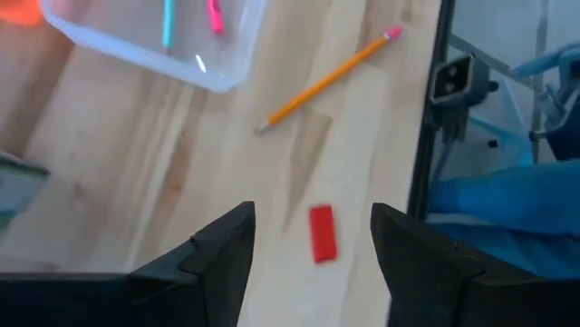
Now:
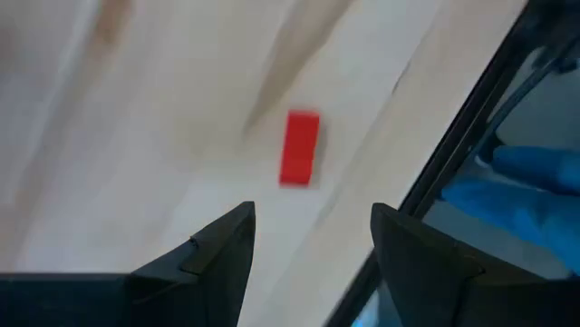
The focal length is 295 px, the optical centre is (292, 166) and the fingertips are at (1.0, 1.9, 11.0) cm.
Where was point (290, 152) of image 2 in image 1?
[317, 236]
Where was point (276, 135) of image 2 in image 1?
[304, 228]
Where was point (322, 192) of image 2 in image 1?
[345, 261]
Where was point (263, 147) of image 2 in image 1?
[297, 238]
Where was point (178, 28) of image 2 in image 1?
[225, 169]
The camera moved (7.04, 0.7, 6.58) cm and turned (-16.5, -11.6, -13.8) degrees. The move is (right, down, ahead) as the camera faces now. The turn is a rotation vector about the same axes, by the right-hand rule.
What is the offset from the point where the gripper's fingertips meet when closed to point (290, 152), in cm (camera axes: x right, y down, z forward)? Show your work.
Same point in image 1: (317, 236)
Lens distortion: small
Without the rotation = (317, 236) rotated by (16.5, 11.6, 13.8) degrees = (370, 162)
Parallax in x = 370 − 290 = 80 px
Pixels from centre = 370 − 292 = 78 px
Depth = (focal length × move right − pixels from centre × move ahead) / parallax = (295 × 7.04 − 78 × 6.58) / 80 = (2076.8 − 513.24) / 80 = 1563.56 / 80 = 19.5 cm
Right of the camera = (x − centre x) × depth / focal length = (290 − 292) × 19.5 / 295 = -0.1 cm
Down from the camera = (y − centre y) × depth / focal length = (152 − 166) × 19.5 / 295 = -0.9 cm
From the fingertips = (right, down, depth) − fingertips = (-0.1, -0.9, 19.5) − (1.0, 1.9, 11.0) = (-1.1, -2.8, 8.5) cm
Is that point where the fingertips would close? no
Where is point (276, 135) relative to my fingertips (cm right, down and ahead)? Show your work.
Same point in image 1: (304, 228)
Lens distortion: small
Without the rotation = (304, 228) rotated by (16.5, 11.6, 13.8) degrees = (359, 151)
Parallax in x = 359 − 276 = 83 px
Pixels from centre = 359 − 292 = 67 px
Depth = (focal length × move right − pixels from centre × move ahead) / parallax = (295 × 7.04 − 67 × 6.58) / 83 = (2076.8 − 440.86) / 83 = 1635.94 / 83 = 19.7 cm
Right of the camera = (x − centre x) × depth / focal length = (276 − 292) × 19.7 / 295 = -1.1 cm
Down from the camera = (y − centre y) × depth / focal length = (135 − 166) × 19.7 / 295 = -2.1 cm
From the fingertips = (right, down, depth) − fingertips = (-1.1, -2.1, 19.7) − (1.0, 1.9, 11.0) = (-2.1, -4.0, 8.7) cm
Is that point where the fingertips would close? no
